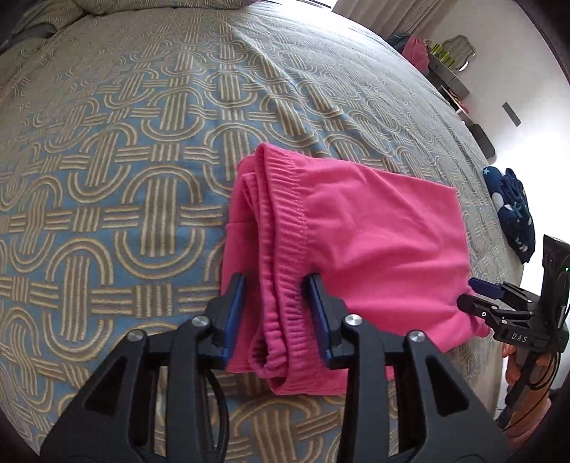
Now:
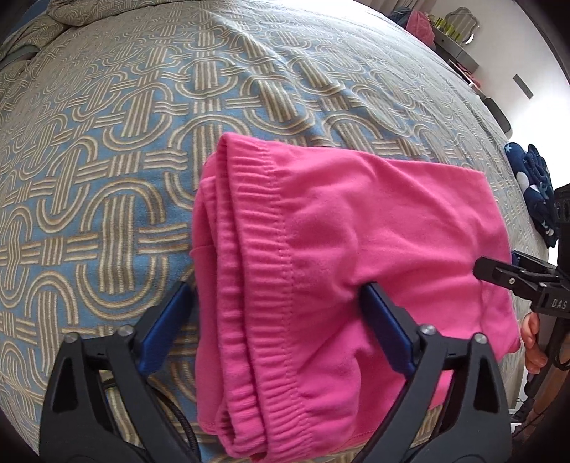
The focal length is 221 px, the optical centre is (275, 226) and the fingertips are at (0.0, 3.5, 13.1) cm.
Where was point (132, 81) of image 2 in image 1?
[164, 81]
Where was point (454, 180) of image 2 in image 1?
[427, 192]
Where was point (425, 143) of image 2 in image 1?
[405, 162]
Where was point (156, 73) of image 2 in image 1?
[187, 78]
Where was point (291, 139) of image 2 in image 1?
[300, 150]
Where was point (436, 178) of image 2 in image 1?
[412, 189]
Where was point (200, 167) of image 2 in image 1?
[231, 163]
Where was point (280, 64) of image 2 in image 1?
[292, 86]
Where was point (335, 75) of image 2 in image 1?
[336, 100]
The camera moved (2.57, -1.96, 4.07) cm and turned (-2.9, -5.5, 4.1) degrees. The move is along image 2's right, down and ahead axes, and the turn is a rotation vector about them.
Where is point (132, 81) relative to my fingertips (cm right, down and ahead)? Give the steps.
Same point in image 1: (164, 81)
Lens distortion: too large to triangulate
Depth by eye ≈ 15.7 cm
Right of the camera ≈ -15.1 cm
Down from the camera ≈ -15.3 cm
Offset = (right, down, depth) − fingertips = (-15.1, -15.3, 15.7) − (0.0, 3.5, 13.1) = (-15.1, -18.8, 2.6) cm
Would the fingertips close on that exact spot? no
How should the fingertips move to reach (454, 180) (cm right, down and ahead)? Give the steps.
Same point in image 1: (427, 192)
Lens distortion: too large to triangulate
Depth by eye ≈ 14.0 cm
Right of the camera ≈ 15.4 cm
Down from the camera ≈ -4.0 cm
Offset = (right, down, depth) − fingertips = (15.4, -4.0, 14.0) − (0.0, 3.5, 13.1) = (15.4, -7.5, 0.9) cm
Would the fingertips close on that exact spot? no
